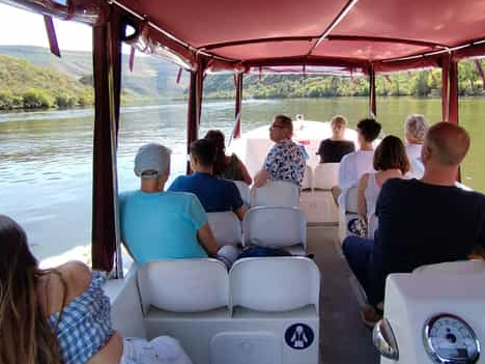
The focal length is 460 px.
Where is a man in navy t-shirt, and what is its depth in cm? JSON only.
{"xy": [428, 221], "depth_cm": 176.5}
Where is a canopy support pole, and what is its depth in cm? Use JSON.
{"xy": [106, 144], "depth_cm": 227.3}
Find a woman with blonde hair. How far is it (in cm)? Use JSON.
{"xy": [35, 336], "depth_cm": 110.9}
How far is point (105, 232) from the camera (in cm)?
224.7
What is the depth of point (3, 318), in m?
1.080
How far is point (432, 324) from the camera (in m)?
0.899
